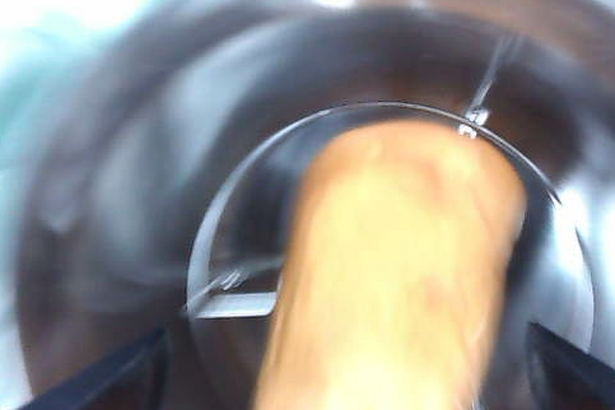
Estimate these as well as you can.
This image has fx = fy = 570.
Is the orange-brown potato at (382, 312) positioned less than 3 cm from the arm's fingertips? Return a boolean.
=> true
